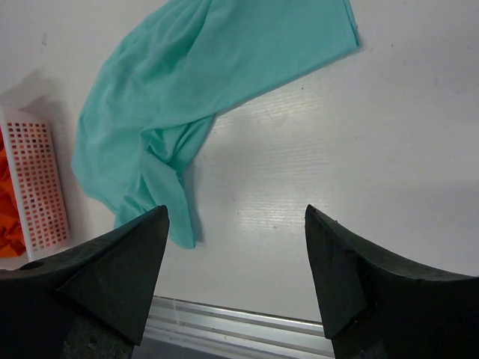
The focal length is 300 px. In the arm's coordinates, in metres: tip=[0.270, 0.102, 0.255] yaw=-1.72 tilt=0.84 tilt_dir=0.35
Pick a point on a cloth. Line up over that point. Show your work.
Cloth: at (200, 56)
Going straight down, the gripper lands at: (337, 163)
Gap right in the image: about -0.195 m
Gap up in the image: about 0.145 m
Image right, in the arm's axes = (cos(yaw), sin(yaw)) = (cos(-1.72), sin(-1.72)) = (-0.149, -0.989)
Image up, in the arm's axes = (-sin(yaw), cos(yaw)) = (0.989, -0.149)
Move = gap right * image right + gap up * image up = -0.195 * (-0.149, -0.989) + 0.145 * (0.989, -0.149) = (0.172, 0.171) m
New position = tip + move = (0.270, 0.102) + (0.172, 0.171) = (0.442, 0.273) m
Length of the move = sqrt(0.172^2 + 0.171^2) = 0.243 m
Lined up already (within 0.02 m)? 0.243 >= 0.02, so no
